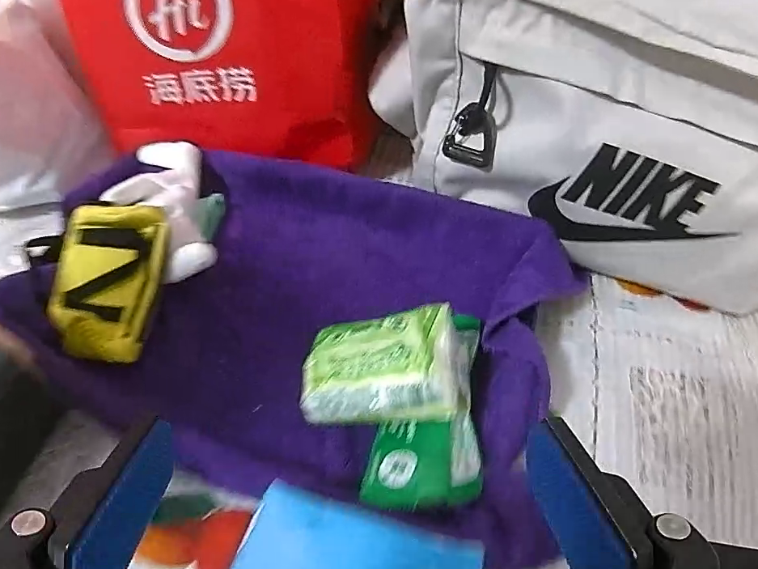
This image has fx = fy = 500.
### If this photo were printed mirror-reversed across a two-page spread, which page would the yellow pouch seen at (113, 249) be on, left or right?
right

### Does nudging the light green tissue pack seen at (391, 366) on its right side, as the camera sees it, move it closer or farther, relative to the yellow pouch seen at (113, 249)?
closer

